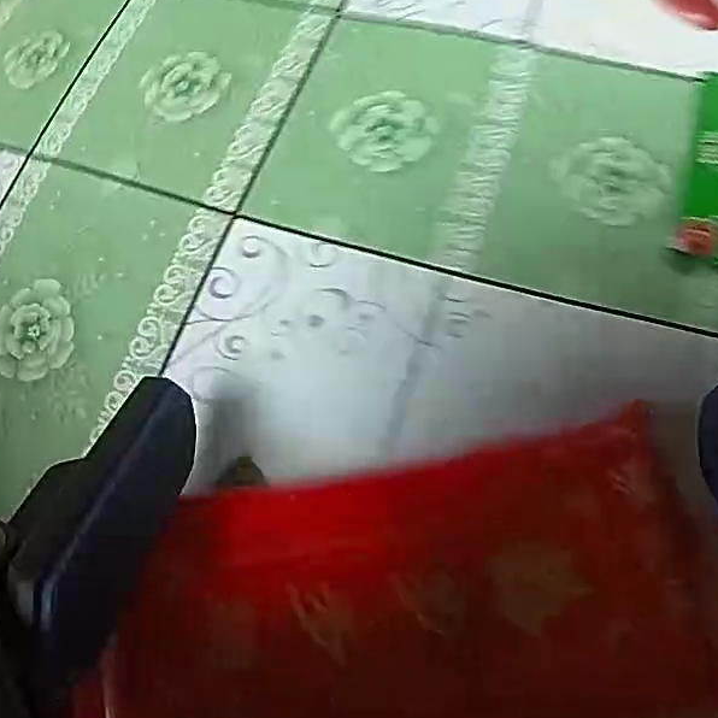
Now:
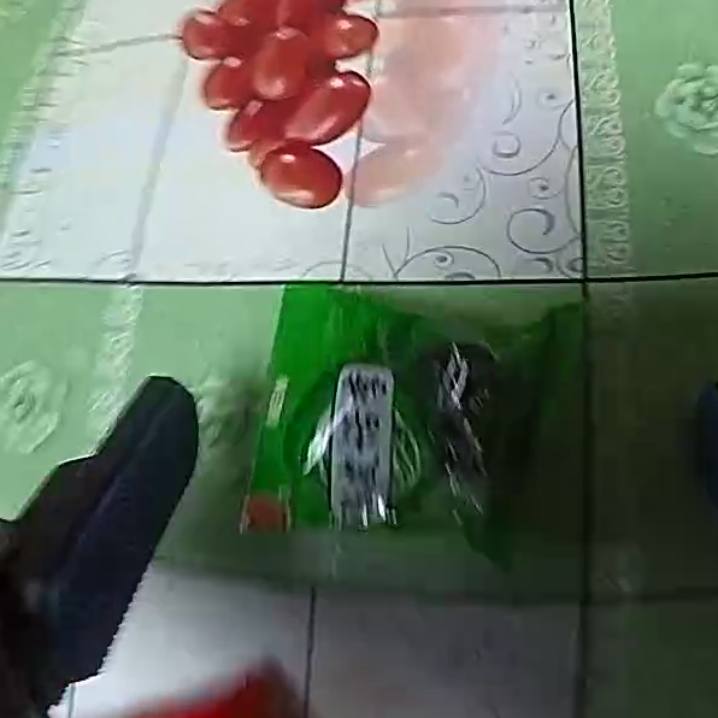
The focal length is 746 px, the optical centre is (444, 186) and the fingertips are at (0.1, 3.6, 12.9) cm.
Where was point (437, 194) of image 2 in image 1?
out of view
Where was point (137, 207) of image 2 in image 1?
out of view
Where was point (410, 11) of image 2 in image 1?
out of view
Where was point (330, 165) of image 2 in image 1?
[715, 4]
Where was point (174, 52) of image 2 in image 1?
out of view
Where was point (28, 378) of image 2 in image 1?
[392, 106]
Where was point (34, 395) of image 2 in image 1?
[399, 122]
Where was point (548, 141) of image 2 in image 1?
out of view
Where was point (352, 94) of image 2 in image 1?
out of view
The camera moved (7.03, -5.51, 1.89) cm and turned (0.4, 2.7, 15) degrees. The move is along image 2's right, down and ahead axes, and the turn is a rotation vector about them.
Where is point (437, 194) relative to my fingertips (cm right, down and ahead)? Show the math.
In image 1: out of view, so can't triangulate
Depth: about 15.2 cm
Right of the camera = (x - centre x) * depth / focal length = (437 - 444) * 15.2 / 746 = -0.1 cm
Down from the camera = (y - centre y) * depth / focal length = (194 - 186) * 15.2 / 746 = 0.2 cm
Offset = (right, down, depth) - fingertips = (-0.1, 0.2, 15.2) - (0.1, 3.6, 12.9) = (-0.2, -3.4, 2.3) cm
Between the fingers? no
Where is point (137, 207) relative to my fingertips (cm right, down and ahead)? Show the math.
In image 1: out of view, so can't triangulate
Depth: about 16.1 cm
Right of the camera: about -7.0 cm
Down from the camera: about 0.5 cm
Offset = (right, down, depth) - fingertips = (-7.0, 0.5, 16.1) - (0.1, 3.6, 12.9) = (-7.1, -3.1, 3.2) cm
Between the fingers? no
